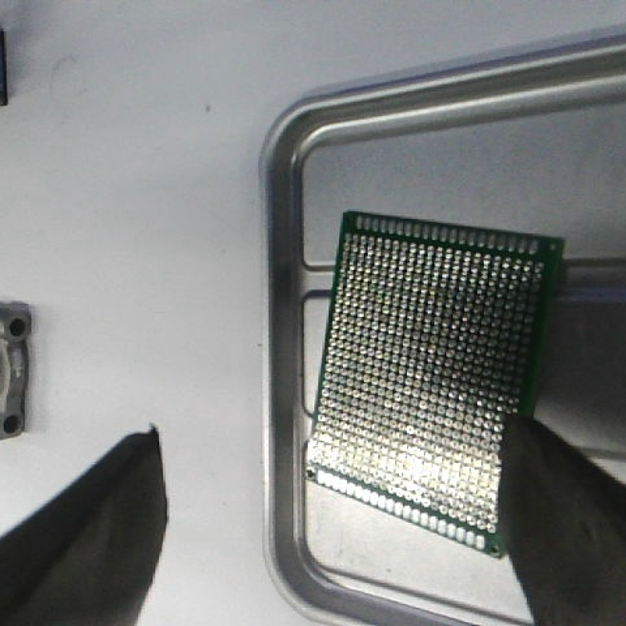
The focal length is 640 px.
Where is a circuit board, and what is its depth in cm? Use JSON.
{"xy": [440, 313], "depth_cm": 16.7}
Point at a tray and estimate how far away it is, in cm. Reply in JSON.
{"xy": [601, 144], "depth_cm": 14.7}
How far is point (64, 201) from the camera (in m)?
0.257
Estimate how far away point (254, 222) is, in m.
0.205
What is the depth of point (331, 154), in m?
0.185
